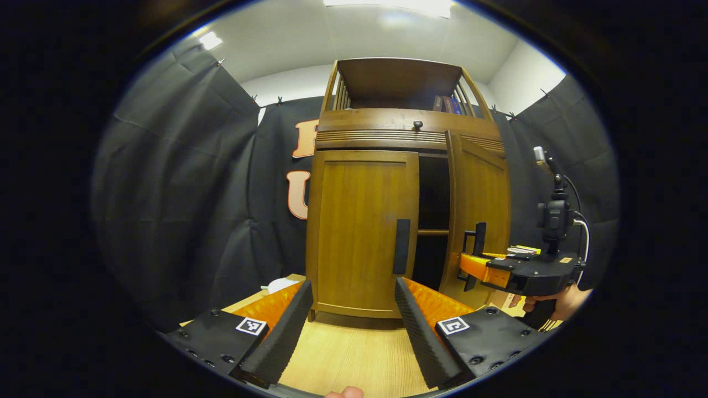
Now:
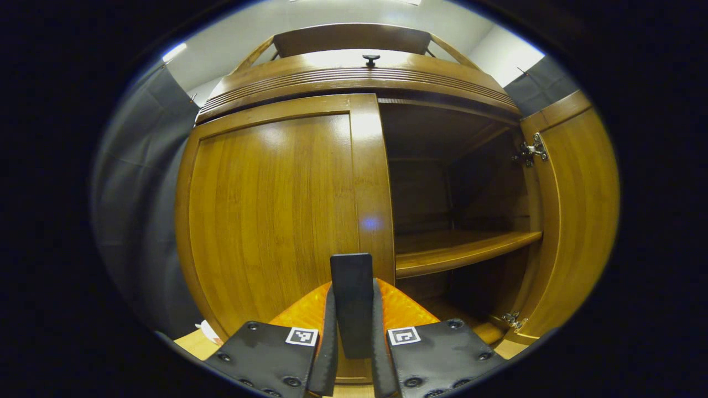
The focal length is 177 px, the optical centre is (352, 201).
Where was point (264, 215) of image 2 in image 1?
[367, 204]
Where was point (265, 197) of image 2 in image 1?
[368, 196]
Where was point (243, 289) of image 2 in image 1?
[348, 237]
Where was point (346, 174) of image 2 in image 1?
[402, 191]
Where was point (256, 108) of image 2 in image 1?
[360, 151]
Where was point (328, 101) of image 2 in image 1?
[395, 155]
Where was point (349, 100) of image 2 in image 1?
[405, 155]
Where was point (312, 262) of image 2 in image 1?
[385, 224]
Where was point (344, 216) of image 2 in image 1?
[400, 207]
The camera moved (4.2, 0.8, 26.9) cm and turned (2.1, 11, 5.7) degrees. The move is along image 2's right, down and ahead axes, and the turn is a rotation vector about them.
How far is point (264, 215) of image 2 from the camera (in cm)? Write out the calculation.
Same point in image 1: (367, 204)
Lens distortion: too large to triangulate
Estimated depth ≈ 15.9 cm
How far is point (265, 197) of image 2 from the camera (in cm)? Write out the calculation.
Same point in image 1: (368, 196)
Lens distortion: too large to triangulate
Estimated depth ≈ 16.1 cm
